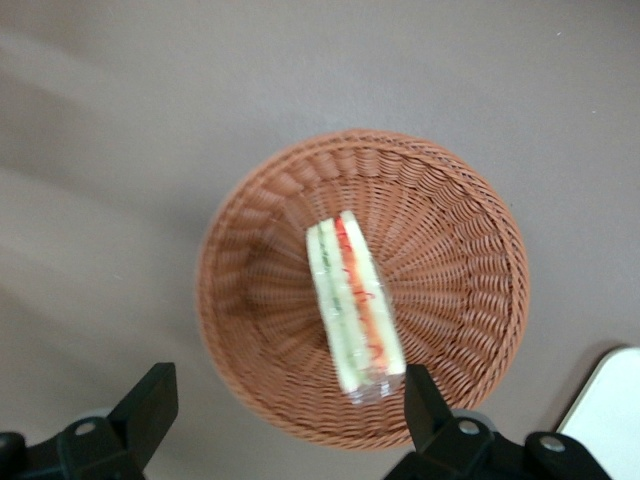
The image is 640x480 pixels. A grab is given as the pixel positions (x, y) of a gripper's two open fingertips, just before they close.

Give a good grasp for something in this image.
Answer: [[318, 353], [411, 325]]

